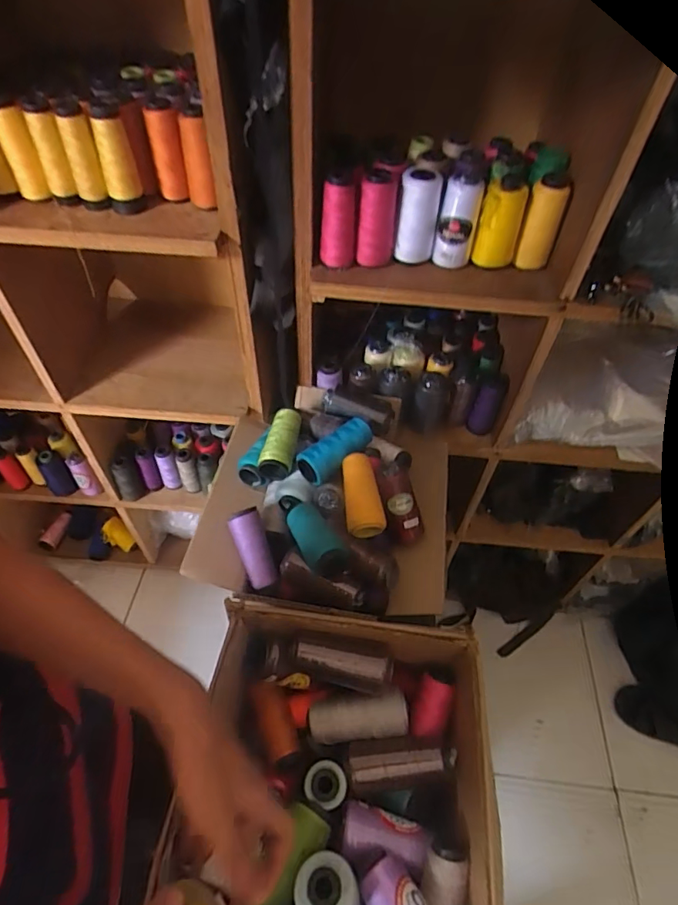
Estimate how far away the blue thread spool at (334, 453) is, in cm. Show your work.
Edges: (303, 476), (370, 426)
True size: about 11.9 cm
Size in the image = sqrt((370 - 303)^2 + (476 - 426)^2) = 84 px
Focal length: about 500 px
Distance from the camera = focal length * true size / size in the image = 500 * 11.9 / 84 = 70.8 cm
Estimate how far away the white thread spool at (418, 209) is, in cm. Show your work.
Edges: (423, 167), (413, 265)
True size: about 12.4 cm
Size in the image = sqrt((423 - 413)^2 + (265 - 167)^2) = 99 px
Distance from the camera = focal length * true size / size in the image = 500 * 12.4 / 99 = 62.6 cm
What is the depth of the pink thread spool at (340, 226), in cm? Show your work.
Edges: (341, 172), (336, 269)
True size: about 12.1 cm
Size in the image = sqrt((341 - 336)^2 + (269 - 172)^2) = 97 px
Distance from the camera = focal length * true size / size in the image = 500 * 12.1 / 97 = 62.4 cm
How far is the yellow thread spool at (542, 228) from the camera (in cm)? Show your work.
Edges: (557, 174), (526, 271)
True size: about 13.1 cm
Size in the image = sqrt((557 - 526)^2 + (271 - 174)^2) = 102 px
Distance from the camera = focal length * true size / size in the image = 500 * 13.1 / 102 = 64.2 cm
